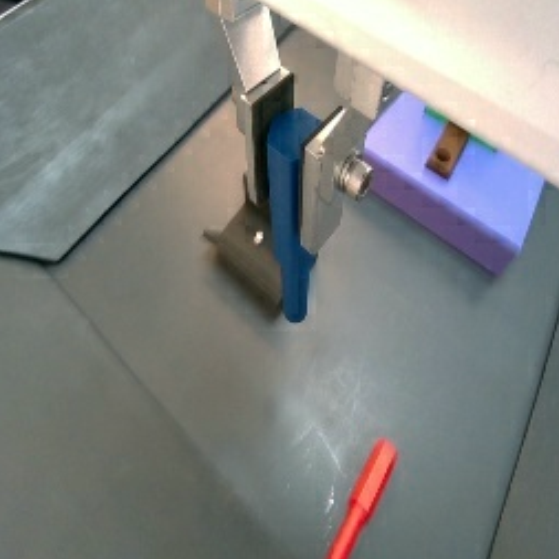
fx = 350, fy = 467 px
Please tell me the depth of the surface at 489,230 as seen from the camera.
(1) 41.6 centimetres
(2) 90.7 centimetres
Answer:
(1) 41.6 centimetres
How far back from the lens is the surface at 131,290?
(1) 44.2 centimetres
(2) 23.1 centimetres
(3) 12.0 centimetres
Answer:
(1) 44.2 centimetres
Figure out whether the surface at 69,394 or the surface at 314,244 is nearer the camera.
(1) the surface at 69,394
(2) the surface at 314,244
Answer:
(2) the surface at 314,244
How far back from the lens is the surface at 76,372?
(1) 73.5 centimetres
(2) 35.1 centimetres
Answer:
(2) 35.1 centimetres
70 centimetres: is the surface at 60,219 farther than that from the camera?
(1) Yes
(2) No
Answer:
(2) No
At what distance from the camera does the surface at 124,381 appear?
(1) 72.7 centimetres
(2) 37.7 centimetres
Answer:
(2) 37.7 centimetres
The surface at 124,381 from the surface at 69,394, distance?
(1) 5.7 centimetres
(2) 3.0 centimetres
(3) 1.6 centimetres
Answer:
(1) 5.7 centimetres
